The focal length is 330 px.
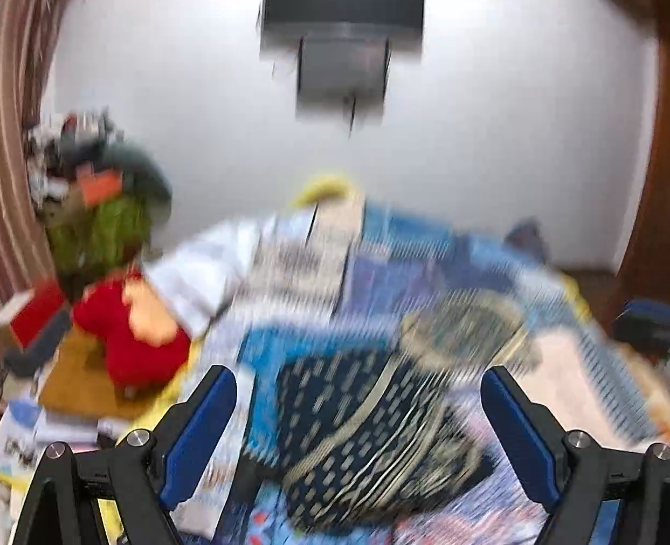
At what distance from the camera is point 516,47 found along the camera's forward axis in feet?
4.122

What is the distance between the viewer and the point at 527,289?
67.4 centimetres

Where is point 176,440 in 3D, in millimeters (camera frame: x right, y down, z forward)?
(-45, 46, 76)

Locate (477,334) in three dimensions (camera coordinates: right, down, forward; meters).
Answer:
(0.244, 0.107, 0.525)

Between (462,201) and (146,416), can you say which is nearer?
(146,416)

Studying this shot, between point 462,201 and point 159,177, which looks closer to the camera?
point 159,177

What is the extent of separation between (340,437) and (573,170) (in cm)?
207.7

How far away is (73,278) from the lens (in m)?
1.320

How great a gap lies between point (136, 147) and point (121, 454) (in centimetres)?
174.2

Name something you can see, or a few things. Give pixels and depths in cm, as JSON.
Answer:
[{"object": "red plush toy", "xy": [136, 331], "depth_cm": 50.8}, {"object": "bed", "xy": [561, 380], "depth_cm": 42.0}, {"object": "dark screen", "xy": [340, 2], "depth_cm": 114.2}, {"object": "garment", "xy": [372, 433], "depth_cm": 34.6}]

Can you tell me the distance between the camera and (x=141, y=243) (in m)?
1.519

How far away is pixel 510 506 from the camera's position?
9.77 inches

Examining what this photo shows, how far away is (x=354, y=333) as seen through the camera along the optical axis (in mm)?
571

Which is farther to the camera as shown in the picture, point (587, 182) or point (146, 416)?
point (587, 182)

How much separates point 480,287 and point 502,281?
0.090 metres

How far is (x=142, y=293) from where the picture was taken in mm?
569

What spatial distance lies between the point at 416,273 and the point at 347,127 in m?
1.015

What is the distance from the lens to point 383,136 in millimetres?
1526
